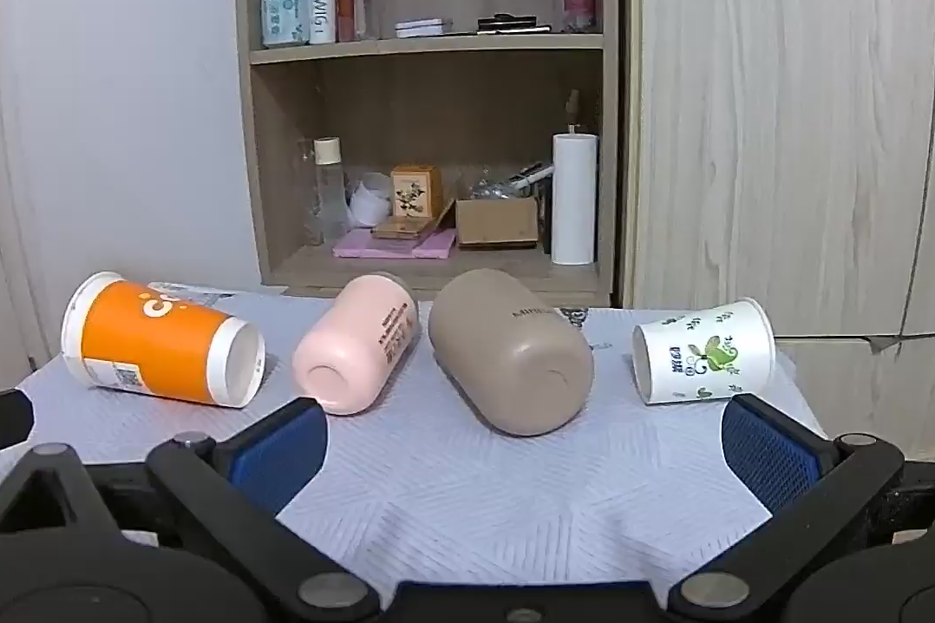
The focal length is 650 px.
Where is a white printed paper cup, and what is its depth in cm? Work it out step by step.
Pixel: (720, 352)
Endpoints: (693, 312), (715, 399)
Apparent size = sqrt((715 - 693)^2 + (399 - 312)^2) = 90 px
Physical size ≈ 5.8 cm
Distance from the camera = focal length * physical size / apparent size = 650 * 5.8 / 90 = 41.9 cm
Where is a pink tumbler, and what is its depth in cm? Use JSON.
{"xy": [344, 360], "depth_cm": 37.8}
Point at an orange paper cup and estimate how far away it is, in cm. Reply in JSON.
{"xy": [127, 337], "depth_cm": 37.2}
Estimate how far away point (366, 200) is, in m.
1.023
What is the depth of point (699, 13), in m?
0.667
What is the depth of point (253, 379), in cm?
41.7
